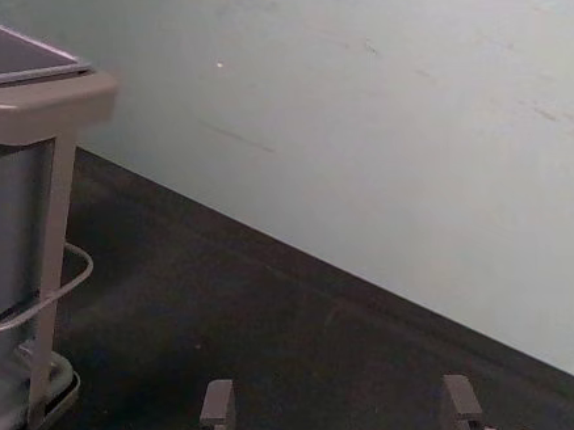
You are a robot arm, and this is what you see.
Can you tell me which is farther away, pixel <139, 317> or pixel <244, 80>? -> Pixel <244, 80>
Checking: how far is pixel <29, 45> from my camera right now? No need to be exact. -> Approximately 18 centimetres
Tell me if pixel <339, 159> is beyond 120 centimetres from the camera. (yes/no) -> No
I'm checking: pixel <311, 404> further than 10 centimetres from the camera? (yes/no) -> Yes
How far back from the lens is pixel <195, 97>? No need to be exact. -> Approximately 74 centimetres
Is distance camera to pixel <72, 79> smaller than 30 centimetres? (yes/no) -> Yes
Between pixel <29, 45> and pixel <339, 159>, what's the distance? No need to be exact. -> Approximately 55 centimetres
